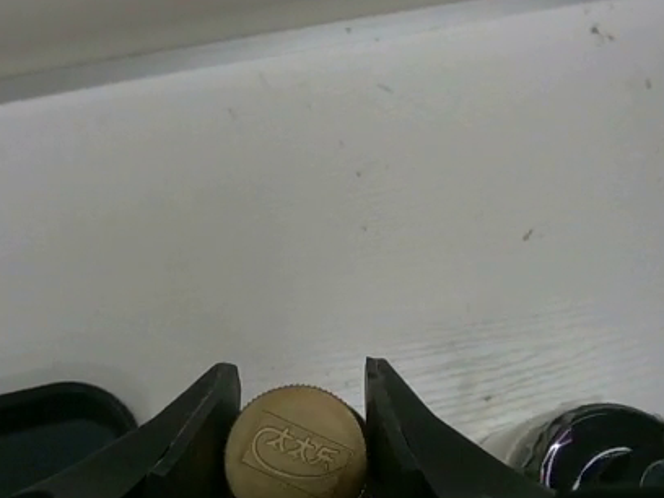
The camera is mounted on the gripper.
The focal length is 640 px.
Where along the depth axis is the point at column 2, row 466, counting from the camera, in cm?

Roughly 30.2 cm.

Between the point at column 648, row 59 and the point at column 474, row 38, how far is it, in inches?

Somewhere around 4.0 in.

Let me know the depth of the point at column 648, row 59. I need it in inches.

15.0 in.

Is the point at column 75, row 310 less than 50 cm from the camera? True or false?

True

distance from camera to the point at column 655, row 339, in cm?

That's 31.9 cm.

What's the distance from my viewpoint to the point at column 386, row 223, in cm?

34.5 cm.

